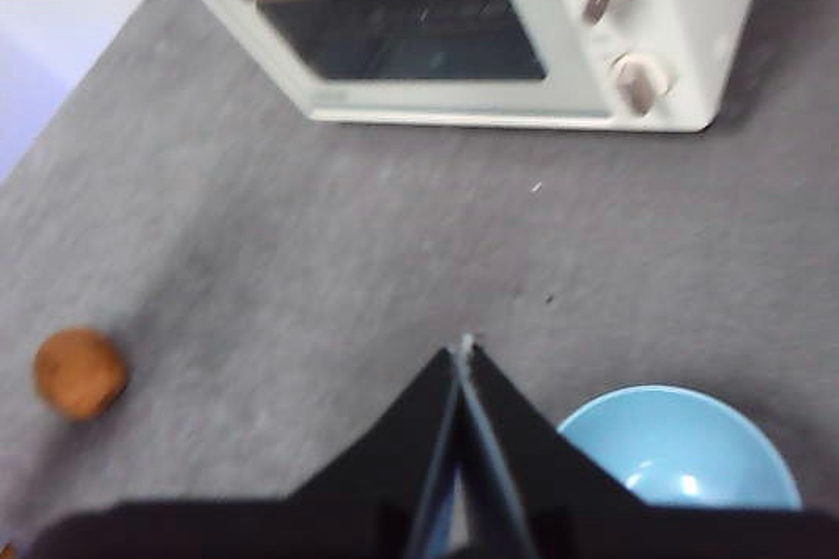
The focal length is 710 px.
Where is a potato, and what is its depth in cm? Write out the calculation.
Pixel: (81, 375)
Opposite edges: (45, 338), (111, 404)
Apparent size = √((111 - 45)² + (404 - 338)²) = 93 px
Physical size ≈ 7.3 cm
Depth = focal length × physical size / apparent size = 710 × 7.3 / 93 = 55.7 cm
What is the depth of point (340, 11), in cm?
50.5
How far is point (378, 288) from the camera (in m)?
0.531
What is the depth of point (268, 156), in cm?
68.7
